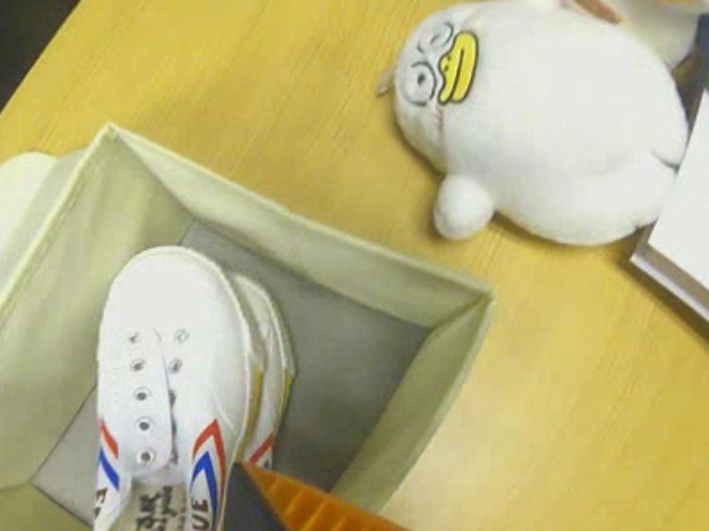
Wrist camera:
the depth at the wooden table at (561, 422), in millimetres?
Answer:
373 millimetres
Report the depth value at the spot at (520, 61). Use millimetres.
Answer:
315 millimetres
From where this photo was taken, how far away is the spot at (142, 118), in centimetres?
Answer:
45.2 centimetres
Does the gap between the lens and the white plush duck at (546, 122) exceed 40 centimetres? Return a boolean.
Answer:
False
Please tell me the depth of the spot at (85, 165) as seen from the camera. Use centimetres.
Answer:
24.4 centimetres
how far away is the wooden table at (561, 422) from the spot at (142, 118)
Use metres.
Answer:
0.419 metres
